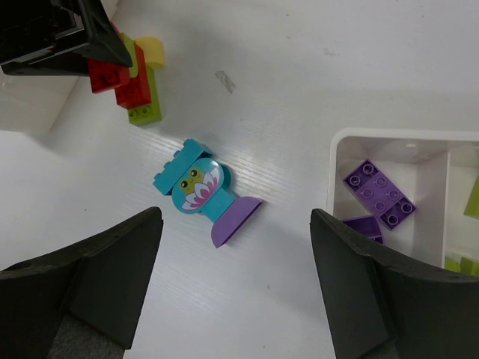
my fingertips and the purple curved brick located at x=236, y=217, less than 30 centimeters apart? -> yes
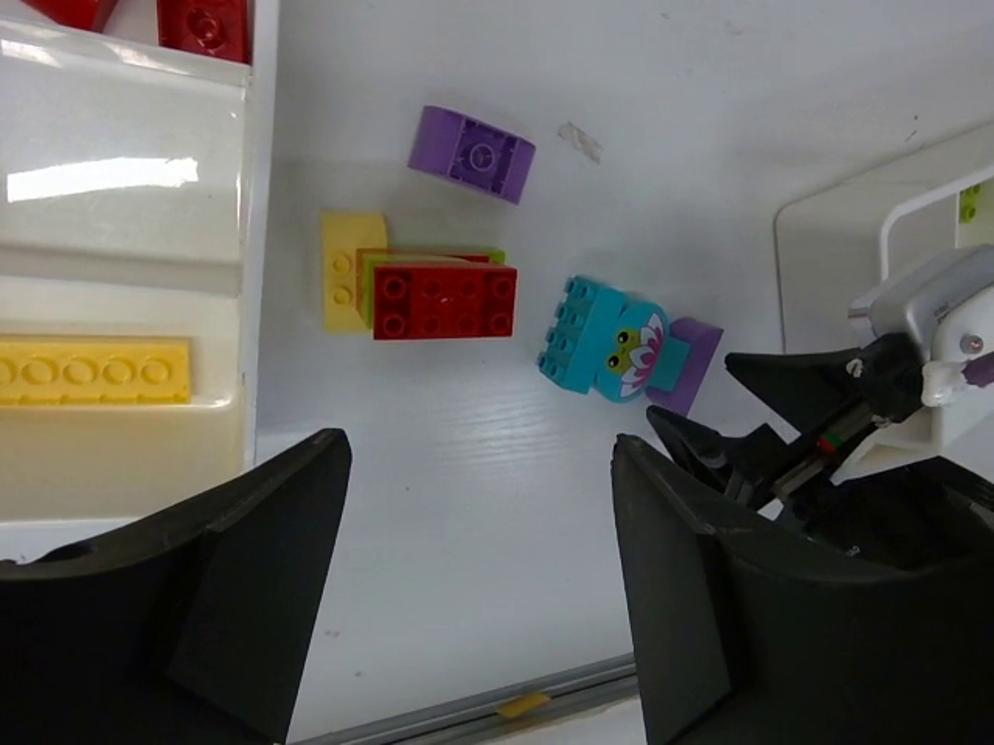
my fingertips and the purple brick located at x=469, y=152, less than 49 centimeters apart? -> yes
